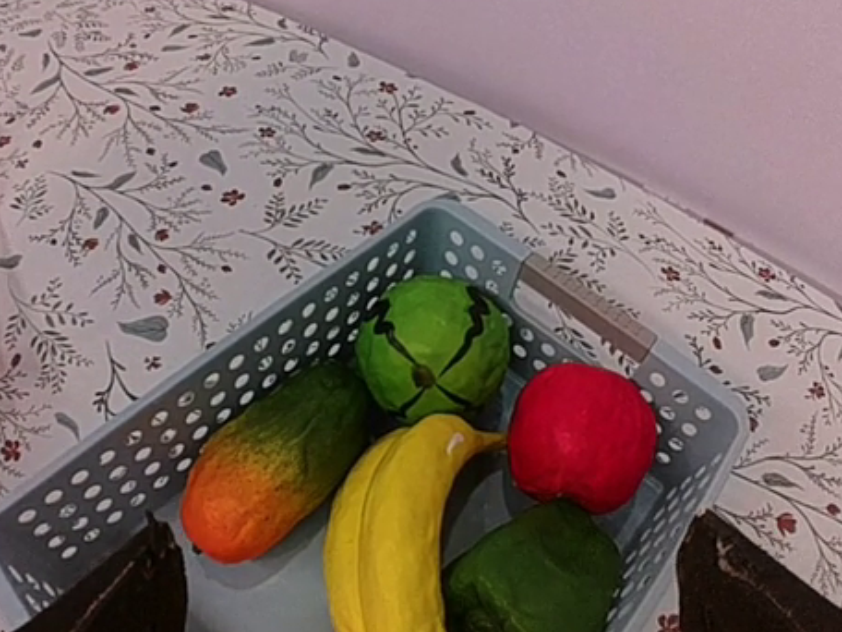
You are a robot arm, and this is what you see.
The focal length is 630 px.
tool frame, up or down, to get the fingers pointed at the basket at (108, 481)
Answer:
down
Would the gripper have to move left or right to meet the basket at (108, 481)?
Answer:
left
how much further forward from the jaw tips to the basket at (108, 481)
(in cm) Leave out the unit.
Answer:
10.7
